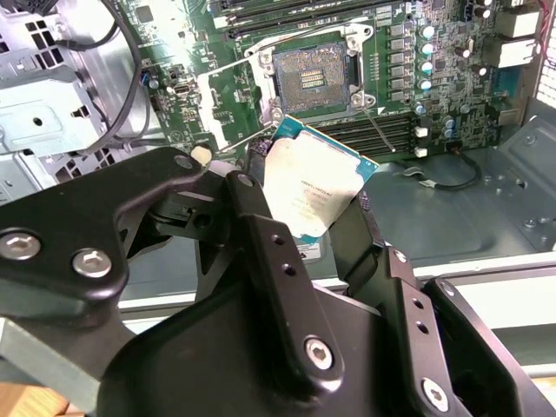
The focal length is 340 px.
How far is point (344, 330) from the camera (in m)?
0.080
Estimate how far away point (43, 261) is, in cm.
6.1
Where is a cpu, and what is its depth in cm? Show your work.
Position in the image: (317, 182)
Edges: (265, 161), (346, 206)
Apparent size = √((346 - 265)² + (206 - 161)²) = 93 px
True size ≈ 4.1 cm
Depth = focal length × true size / apparent size = 340 × 4.1 / 93 = 15.0 cm
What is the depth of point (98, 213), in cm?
7.6
